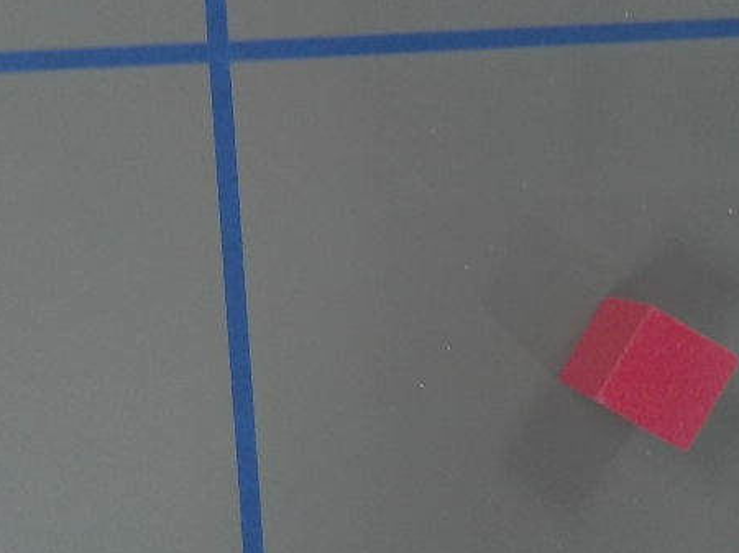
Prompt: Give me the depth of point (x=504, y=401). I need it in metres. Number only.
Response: 0.387

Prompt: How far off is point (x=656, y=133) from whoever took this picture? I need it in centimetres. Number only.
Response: 38.6

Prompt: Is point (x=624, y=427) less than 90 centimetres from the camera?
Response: yes

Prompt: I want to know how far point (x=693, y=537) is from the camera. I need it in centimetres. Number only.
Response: 40.2

